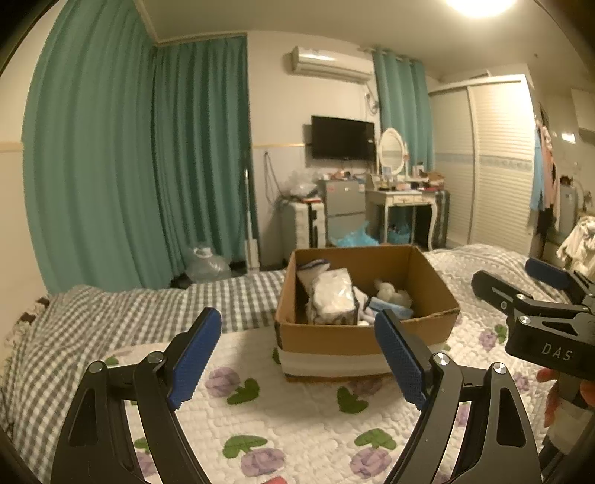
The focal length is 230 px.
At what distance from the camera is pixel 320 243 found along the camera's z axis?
1917 mm

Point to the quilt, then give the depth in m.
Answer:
(298, 421), 0.217 m

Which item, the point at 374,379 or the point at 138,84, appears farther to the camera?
the point at 138,84

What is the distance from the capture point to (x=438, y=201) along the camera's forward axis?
7.072 ft

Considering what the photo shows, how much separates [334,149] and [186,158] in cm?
141.1

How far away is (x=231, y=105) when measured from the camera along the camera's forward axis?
178.0 cm

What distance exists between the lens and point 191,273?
1447 millimetres

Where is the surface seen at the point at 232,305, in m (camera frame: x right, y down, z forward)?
(-0.118, 0.105, 0.415)

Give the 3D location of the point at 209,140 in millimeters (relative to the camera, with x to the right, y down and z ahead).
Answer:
(-766, -992, 1807)

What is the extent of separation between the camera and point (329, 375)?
25.1cm

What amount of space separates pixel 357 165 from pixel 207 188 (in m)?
1.512

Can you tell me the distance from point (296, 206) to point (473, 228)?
2.040m

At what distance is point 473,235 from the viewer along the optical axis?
2.037 meters

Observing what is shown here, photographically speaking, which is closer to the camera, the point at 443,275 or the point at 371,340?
the point at 371,340

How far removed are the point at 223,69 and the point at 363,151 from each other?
65.05 inches

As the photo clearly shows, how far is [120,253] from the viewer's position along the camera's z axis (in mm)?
1033

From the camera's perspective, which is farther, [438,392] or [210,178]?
[210,178]

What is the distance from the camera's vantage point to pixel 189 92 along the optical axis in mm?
1615

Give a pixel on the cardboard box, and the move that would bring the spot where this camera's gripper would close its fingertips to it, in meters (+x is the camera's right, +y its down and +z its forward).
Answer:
(366,337), offset (0.075, 0.055, 0.087)
